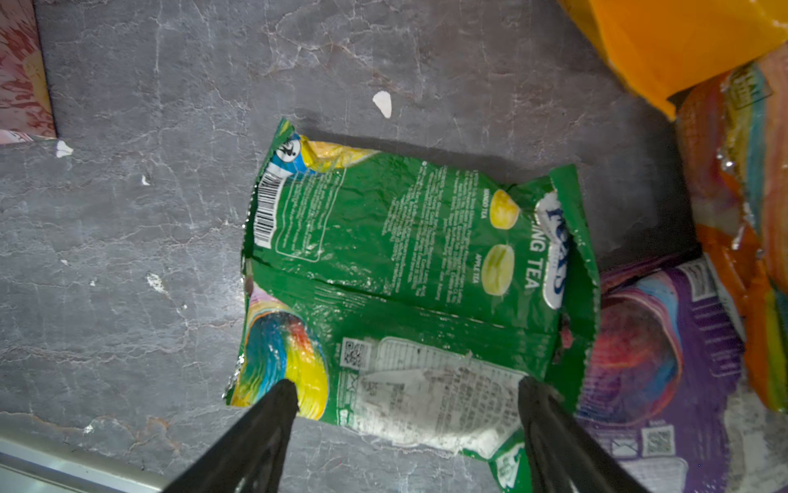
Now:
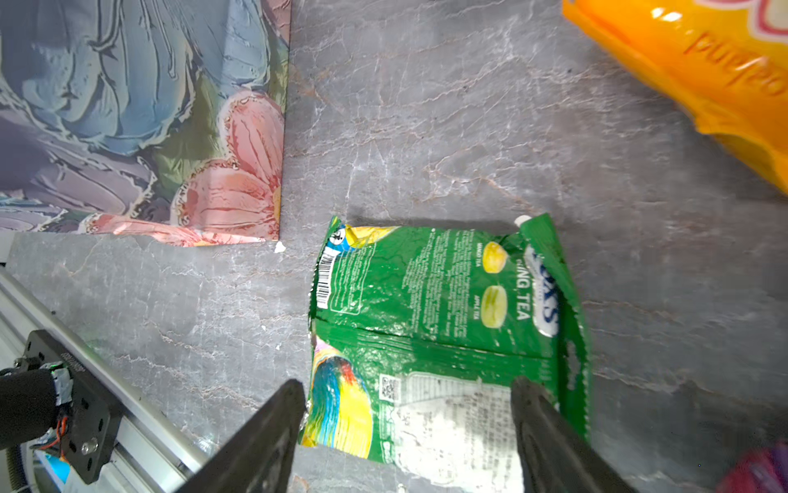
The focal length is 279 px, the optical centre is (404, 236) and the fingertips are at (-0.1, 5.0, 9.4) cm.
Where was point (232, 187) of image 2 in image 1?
out of view
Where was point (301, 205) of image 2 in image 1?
[84, 84]
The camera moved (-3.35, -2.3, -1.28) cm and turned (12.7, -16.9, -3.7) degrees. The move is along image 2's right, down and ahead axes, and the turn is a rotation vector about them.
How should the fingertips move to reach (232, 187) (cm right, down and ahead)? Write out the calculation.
In image 1: out of view, so can't triangulate
Estimated depth: about 18.4 cm
Right of the camera: about -11.4 cm
Down from the camera: about -3.0 cm
From the fingertips = (right, down, depth) - fingertips = (-11.4, -3.0, 18.4) - (-0.1, 5.0, 9.4) = (-11.3, -8.0, 9.0) cm
Between the fingers? no
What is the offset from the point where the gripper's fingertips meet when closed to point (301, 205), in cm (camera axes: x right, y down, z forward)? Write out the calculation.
In image 1: (84, 84)
Lens distortion: small
With the camera's turn undone = (84, 84) rotated by (-12.7, 16.9, 3.7) degrees = (250, 168)
Parallax in x = 250 - 301 = -51 px
Pixels from centre = 250 - 404 = -154 px
Depth = (focal length * move right - pixels from centre * move ahead) / parallax = (279 * (-3.35) - (-154) * (-1.28)) / (-51) = (-934.65 - 197.12) / (-51) = -1131.77 / (-51) = 22.2 cm
Right of the camera: about -8.2 cm
Down from the camera: about -2.3 cm
From the fingertips = (right, down, depth) - fingertips = (-8.2, -2.3, 22.2) - (-0.1, 5.0, 9.4) = (-8.1, -7.3, 12.8) cm
Between the fingers? no
